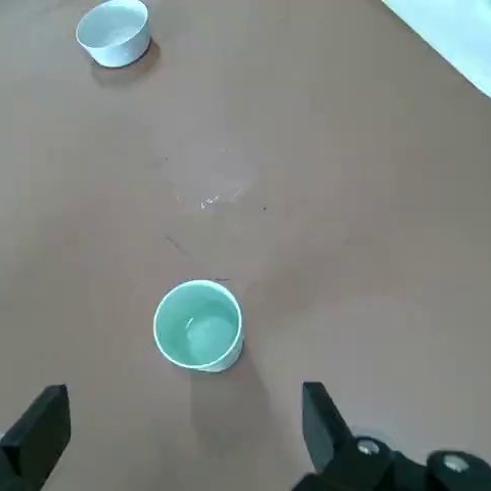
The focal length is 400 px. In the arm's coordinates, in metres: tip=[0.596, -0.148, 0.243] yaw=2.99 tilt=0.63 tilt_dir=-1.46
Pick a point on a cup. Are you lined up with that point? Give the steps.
Cup: at (198, 323)
Going straight down, the gripper lands at: (252, 425)
Error right in the picture: about -0.049 m
Error up in the picture: about 0.099 m
Picture right, in the arm's axes = (cos(yaw), sin(yaw)) = (cos(2.99), sin(2.99)) = (-0.989, 0.151)
Picture up, in the arm's axes = (-sin(yaw), cos(yaw)) = (-0.151, -0.989)
Move = error right * picture right + error up * picture up = -0.049 * (-0.989, 0.151) + 0.099 * (-0.151, -0.989) = (0.034, -0.105) m
New position = tip + move = (0.596, -0.148) + (0.034, -0.105) = (0.630, -0.253) m
Length of the move = sqrt(0.034^2 + (-0.105)^2) = 0.110 m
Lined up (within 0.02 m)? 0.110 >= 0.02, so no
